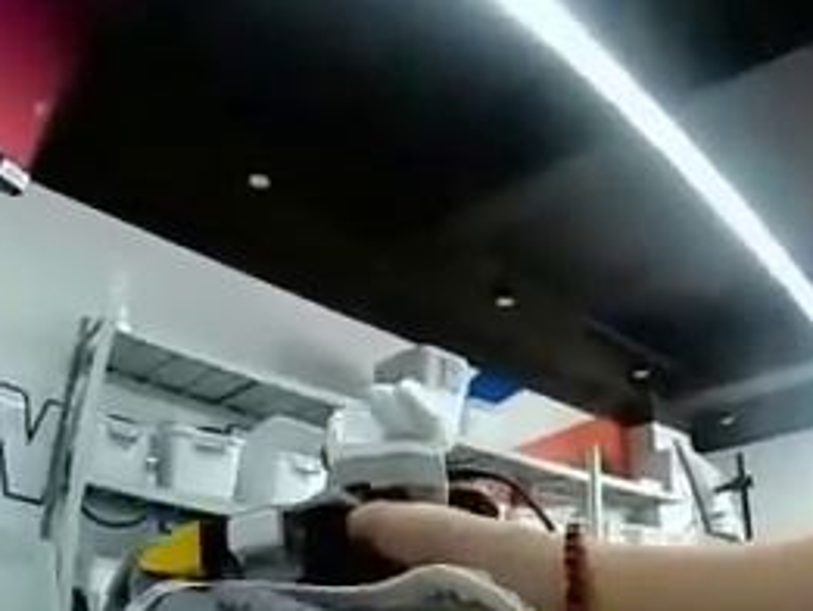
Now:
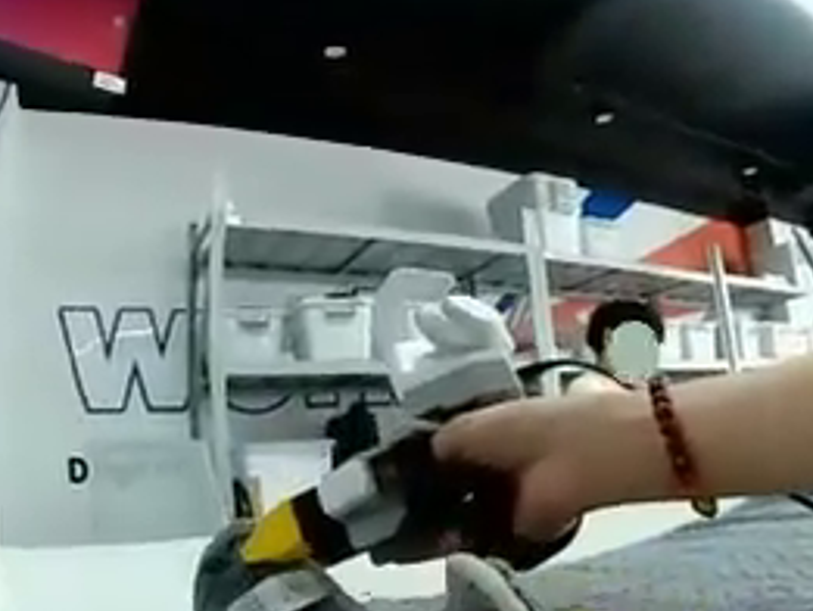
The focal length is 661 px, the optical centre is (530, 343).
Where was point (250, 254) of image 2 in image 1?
[133, 364]
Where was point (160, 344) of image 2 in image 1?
[29, 430]
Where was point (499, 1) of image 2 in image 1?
[426, 165]
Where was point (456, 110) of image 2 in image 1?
[362, 265]
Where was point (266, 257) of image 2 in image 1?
[148, 371]
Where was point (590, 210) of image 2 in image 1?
[475, 391]
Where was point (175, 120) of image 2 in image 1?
[90, 206]
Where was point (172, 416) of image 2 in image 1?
[27, 506]
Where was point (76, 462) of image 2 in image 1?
out of view
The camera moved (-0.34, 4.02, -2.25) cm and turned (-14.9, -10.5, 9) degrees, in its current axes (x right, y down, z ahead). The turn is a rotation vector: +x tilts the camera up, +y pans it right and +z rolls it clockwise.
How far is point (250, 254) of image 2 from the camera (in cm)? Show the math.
In image 1: (133, 364)
Lens distortion: too large to triangulate
Estimated depth ≈ 263.7 cm
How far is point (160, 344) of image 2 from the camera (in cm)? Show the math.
In image 1: (29, 430)
Lens distortion: too large to triangulate
Estimated depth ≈ 258.6 cm
